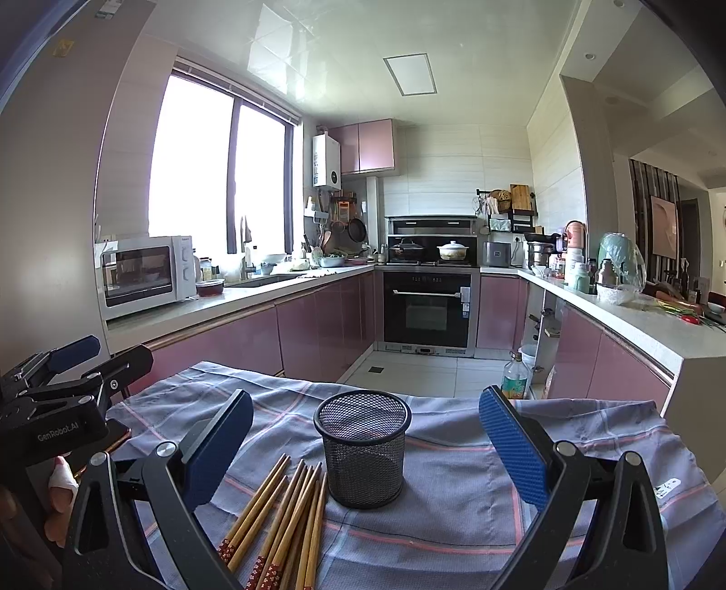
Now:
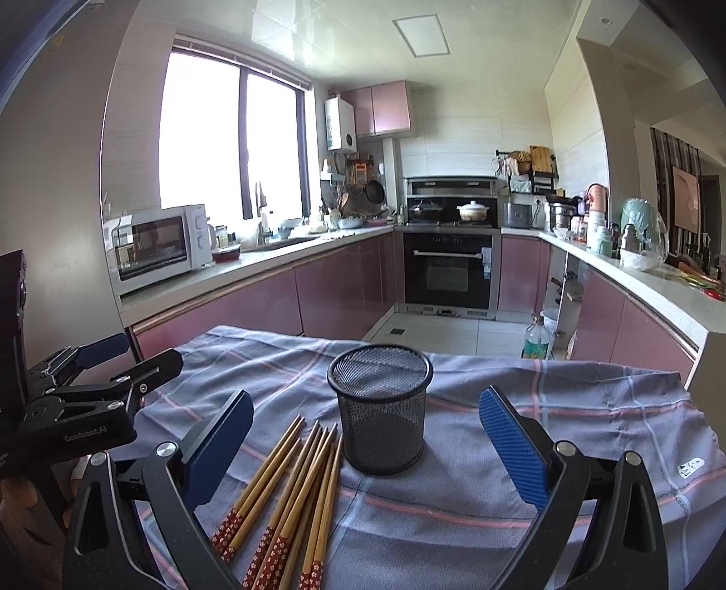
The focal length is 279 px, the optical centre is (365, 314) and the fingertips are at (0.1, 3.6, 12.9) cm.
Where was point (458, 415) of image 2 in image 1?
[436, 453]
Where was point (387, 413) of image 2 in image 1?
[369, 453]
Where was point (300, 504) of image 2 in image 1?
[289, 536]
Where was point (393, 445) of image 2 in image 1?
[374, 482]
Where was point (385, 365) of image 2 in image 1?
[367, 409]
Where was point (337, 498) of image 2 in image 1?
[323, 531]
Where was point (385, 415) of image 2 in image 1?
[367, 455]
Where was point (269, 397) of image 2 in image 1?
[255, 436]
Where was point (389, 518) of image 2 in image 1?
[373, 548]
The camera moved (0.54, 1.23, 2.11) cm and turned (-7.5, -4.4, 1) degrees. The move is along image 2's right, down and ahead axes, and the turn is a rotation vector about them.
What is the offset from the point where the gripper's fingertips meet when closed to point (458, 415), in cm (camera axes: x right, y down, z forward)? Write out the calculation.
Same point in image 1: (436, 453)
Lens distortion: too large to triangulate
Depth by eye ~ 29.2 cm
Right of the camera ~ 10.7 cm
Down from the camera ~ 11.5 cm
From the fingertips = (right, down, depth) - fingertips = (10.7, 11.5, 29.2) - (0.1, 3.6, 12.9) = (10.6, 7.9, 16.3) cm
Between the fingers? no
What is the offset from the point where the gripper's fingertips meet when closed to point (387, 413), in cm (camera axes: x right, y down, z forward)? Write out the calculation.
Same point in image 1: (369, 453)
Lens distortion: small
With the camera's turn undone = (369, 453) rotated by (7.5, 4.4, -1) degrees = (392, 410)
Disparity in x = 392 - 387 = 5 px, too small to triangulate
Depth by eye ~ 20.3 cm
Right of the camera ~ 1.7 cm
Down from the camera ~ 7.5 cm
From the fingertips = (right, down, depth) - fingertips = (1.7, 7.5, 20.3) - (0.1, 3.6, 12.9) = (1.6, 3.9, 7.4) cm
Between the fingers? no
